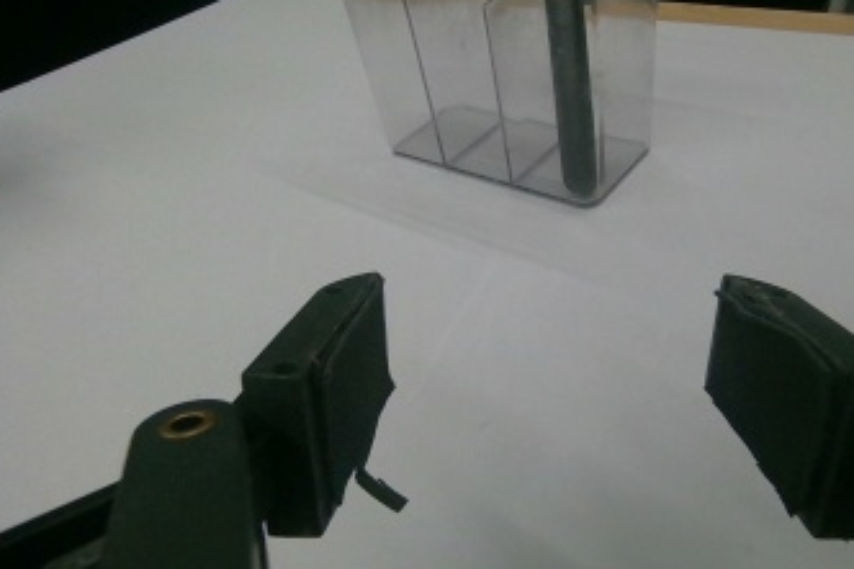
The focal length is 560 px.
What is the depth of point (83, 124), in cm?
38.9
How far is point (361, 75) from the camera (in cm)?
38.7
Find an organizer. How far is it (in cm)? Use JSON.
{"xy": [513, 75], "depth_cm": 21.6}
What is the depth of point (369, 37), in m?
0.253
